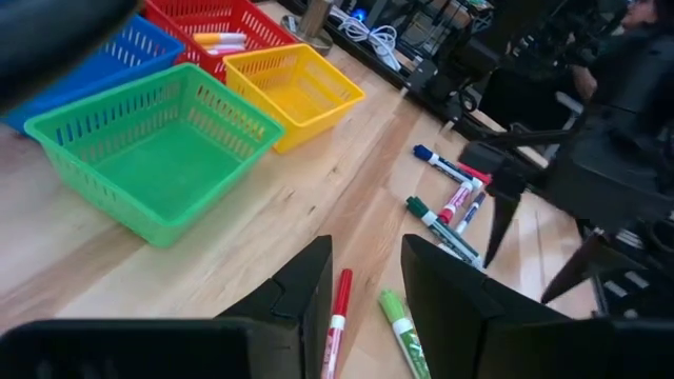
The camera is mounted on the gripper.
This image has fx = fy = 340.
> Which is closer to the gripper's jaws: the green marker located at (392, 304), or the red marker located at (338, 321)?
The closer one is the red marker.
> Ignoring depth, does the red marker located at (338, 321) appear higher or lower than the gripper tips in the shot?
The red marker located at (338, 321) is lower in the shot.
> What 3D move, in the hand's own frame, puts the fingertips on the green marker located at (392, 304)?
Move 3.7 cm right, 14.2 cm down and 15.6 cm forward.
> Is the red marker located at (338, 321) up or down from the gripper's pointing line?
To aim directly at the red marker located at (338, 321), the end effector must shift, in its own frame, down.
